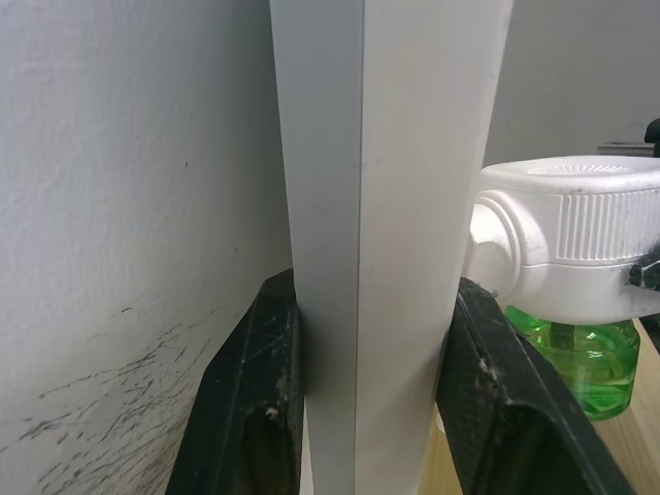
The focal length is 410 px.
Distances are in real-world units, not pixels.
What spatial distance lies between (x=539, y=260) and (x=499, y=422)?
5.1cm

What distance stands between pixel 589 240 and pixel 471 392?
0.052 meters

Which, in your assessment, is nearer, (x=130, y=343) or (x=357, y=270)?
(x=357, y=270)

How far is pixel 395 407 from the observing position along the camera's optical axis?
0.079 meters

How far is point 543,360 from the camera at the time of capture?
2.45 inches

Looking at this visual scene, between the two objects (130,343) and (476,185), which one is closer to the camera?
(476,185)

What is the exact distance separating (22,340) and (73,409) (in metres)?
0.020

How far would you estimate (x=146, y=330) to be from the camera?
0.090 metres

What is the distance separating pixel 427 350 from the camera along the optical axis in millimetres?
72

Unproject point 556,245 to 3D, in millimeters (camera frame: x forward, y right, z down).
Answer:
(93, 53, 0)

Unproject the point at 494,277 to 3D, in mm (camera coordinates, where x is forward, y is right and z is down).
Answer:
(100, 41, 8)

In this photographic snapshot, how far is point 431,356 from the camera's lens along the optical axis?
0.073m

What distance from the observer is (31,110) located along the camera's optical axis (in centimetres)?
6.1

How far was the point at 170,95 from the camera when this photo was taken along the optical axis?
0.082 meters

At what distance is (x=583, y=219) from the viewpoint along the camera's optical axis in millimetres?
90

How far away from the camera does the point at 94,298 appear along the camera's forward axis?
0.077 metres

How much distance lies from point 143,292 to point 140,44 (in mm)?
49

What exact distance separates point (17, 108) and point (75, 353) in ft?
0.144

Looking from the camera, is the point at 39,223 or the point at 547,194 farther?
the point at 547,194

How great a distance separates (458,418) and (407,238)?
0.033m

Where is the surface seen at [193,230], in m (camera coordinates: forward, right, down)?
(0.095, -0.032, -0.003)
